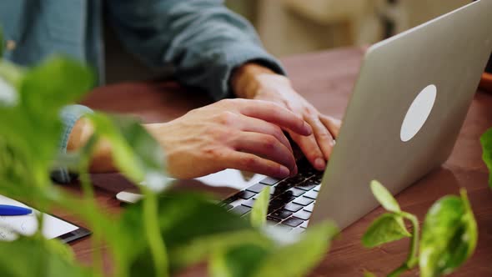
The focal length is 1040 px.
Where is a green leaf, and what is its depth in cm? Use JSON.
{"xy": [133, 149], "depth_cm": 60.1}
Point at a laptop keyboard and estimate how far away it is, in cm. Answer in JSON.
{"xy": [283, 198], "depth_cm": 98.6}
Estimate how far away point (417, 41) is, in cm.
86.1
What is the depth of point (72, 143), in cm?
105.1
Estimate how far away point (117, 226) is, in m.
0.61
